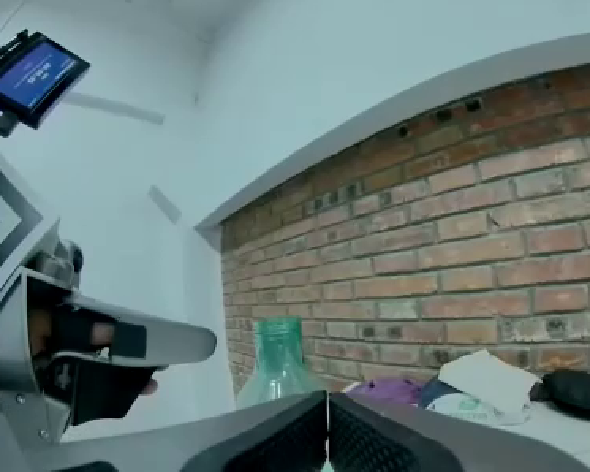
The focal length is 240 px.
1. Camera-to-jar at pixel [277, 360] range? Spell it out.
Twenty-six centimetres.
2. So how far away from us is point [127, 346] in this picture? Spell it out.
Eleven centimetres.
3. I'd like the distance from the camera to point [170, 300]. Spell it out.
One hundred fifteen centimetres.
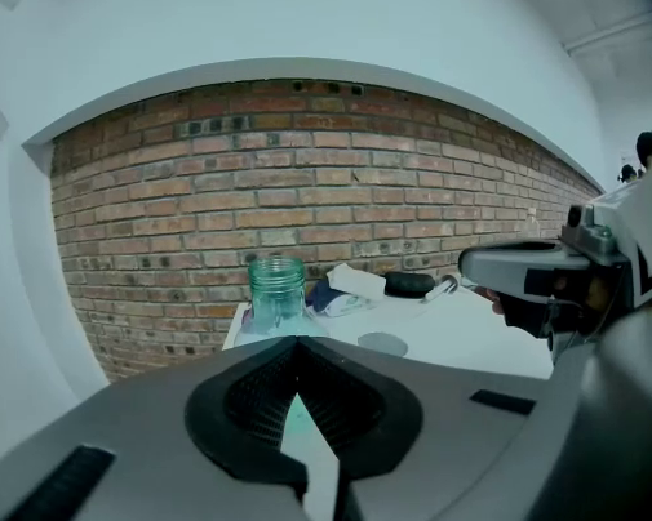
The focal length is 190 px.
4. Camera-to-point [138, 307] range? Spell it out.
Fifty-one centimetres.
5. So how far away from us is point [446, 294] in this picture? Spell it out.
Sixty-two centimetres.
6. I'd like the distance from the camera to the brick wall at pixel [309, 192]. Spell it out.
Fifty-five centimetres.
